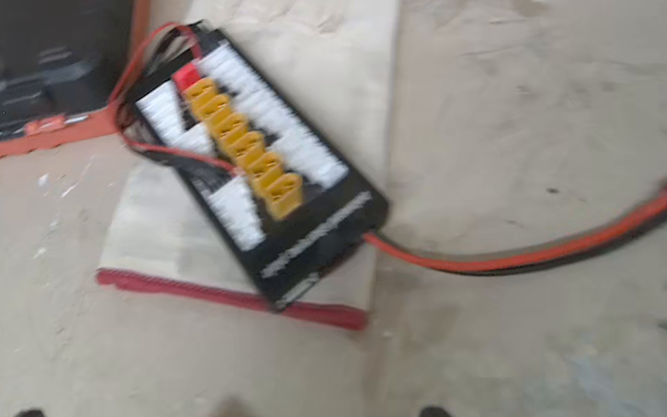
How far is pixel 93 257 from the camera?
23.7 cm

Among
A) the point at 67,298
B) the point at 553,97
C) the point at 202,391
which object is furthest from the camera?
the point at 553,97

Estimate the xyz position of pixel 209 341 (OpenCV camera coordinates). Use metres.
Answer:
(-0.057, 0.056, 0.215)

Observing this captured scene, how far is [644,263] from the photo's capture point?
22.6cm

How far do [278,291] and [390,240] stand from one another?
6.0cm

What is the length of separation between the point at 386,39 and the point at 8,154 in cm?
23.9

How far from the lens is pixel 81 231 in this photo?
0.24 m

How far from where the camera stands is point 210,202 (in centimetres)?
21.5

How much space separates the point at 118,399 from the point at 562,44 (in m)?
0.28

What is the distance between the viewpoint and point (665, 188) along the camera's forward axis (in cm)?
24.1

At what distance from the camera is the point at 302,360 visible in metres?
0.21

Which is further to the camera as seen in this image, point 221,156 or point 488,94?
point 488,94

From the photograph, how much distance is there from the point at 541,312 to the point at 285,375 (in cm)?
10.5

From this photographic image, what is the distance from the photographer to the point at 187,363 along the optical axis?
21.1 cm

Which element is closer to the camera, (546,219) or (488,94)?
(546,219)

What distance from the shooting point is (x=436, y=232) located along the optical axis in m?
0.23

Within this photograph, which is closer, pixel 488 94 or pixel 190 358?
pixel 190 358

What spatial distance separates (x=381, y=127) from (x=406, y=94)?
0.101ft

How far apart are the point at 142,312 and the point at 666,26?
11.89 inches

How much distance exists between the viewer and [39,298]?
22.7cm

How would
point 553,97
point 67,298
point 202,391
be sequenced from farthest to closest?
1. point 553,97
2. point 67,298
3. point 202,391

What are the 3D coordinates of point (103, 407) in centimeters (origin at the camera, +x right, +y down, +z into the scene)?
(-10.2, 8.3, 20.2)

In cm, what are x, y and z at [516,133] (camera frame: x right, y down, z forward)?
(8.5, -3.5, 25.8)
